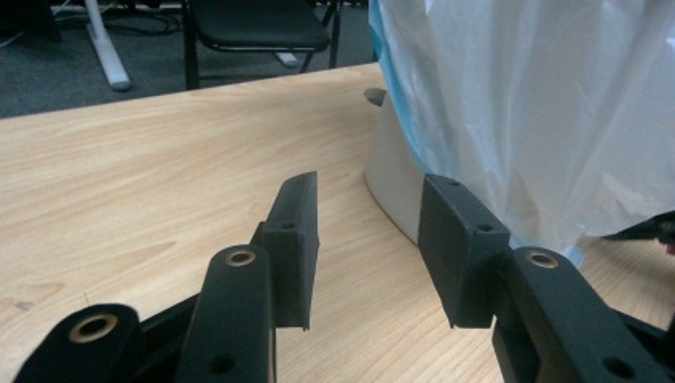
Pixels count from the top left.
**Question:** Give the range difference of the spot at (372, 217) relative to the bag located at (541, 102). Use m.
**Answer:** about 0.150 m

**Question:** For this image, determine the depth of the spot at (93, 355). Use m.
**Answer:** about 0.050 m

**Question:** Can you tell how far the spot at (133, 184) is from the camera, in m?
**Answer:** about 0.296 m

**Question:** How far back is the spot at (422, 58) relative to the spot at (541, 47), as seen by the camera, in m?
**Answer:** about 0.049 m

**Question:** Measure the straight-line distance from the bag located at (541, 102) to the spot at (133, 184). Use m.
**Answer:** about 0.307 m

